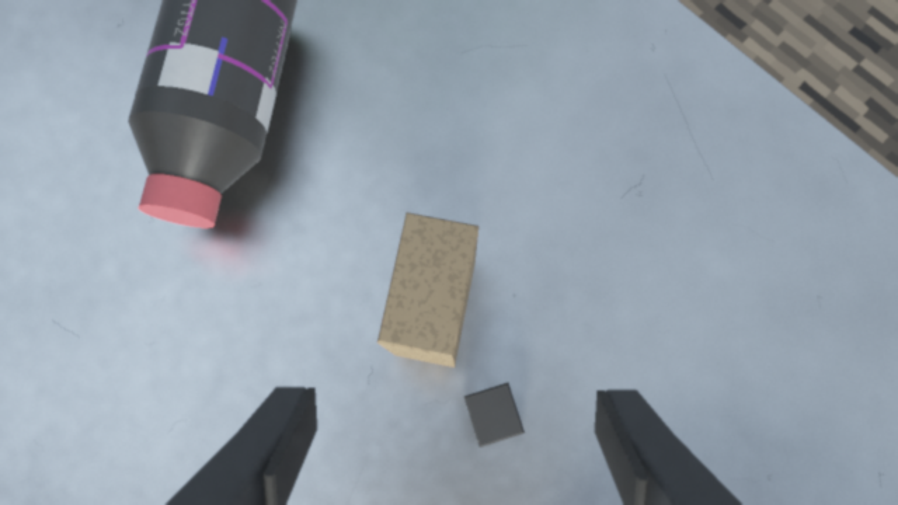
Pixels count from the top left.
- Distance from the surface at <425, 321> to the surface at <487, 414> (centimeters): 6.0 cm
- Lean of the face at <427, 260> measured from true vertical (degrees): 90°
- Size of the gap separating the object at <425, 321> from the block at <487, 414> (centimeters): 1.3 cm
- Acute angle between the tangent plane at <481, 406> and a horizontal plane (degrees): 0°
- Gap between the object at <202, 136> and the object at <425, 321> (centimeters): 7.8 cm
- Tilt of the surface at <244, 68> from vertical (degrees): 40°
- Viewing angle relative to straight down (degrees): 13°
